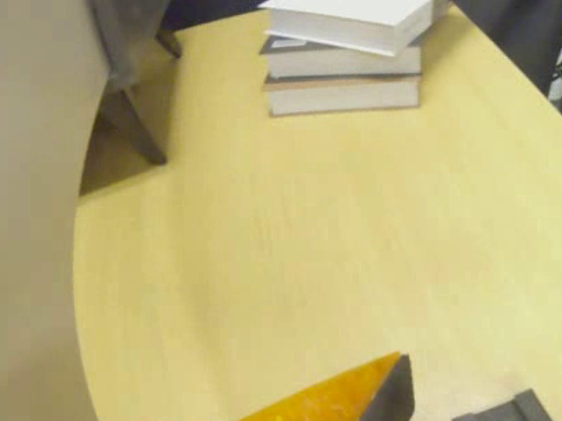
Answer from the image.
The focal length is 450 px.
Question: Between the surface at [420, 160] and the surface at [379, 257], what's closest to the camera?
Answer: The surface at [379, 257], by the look of it.

Question: How far would I have to move to get from the surface at [164, 369] to the surface at [272, 171] in a straight line?
Answer: Just about 20.6 centimetres.

Question: Depth of the surface at [252, 87] from the viewer?
Answer: About 51.4 centimetres.

Question: Say the depth of the surface at [164, 369].
Answer: I'd estimate 29.6 centimetres.

Question: checking depth order, the surface at [179, 317] or the surface at [272, 171] nearer the camera?
Answer: The surface at [179, 317], by the look of it.

Question: Less than 22 centimetres from the camera: is that where the surface at [152, 401] is?
Answer: no

Question: distance the surface at [420, 160] and the surface at [252, 87]
Answer: ~24.4 centimetres

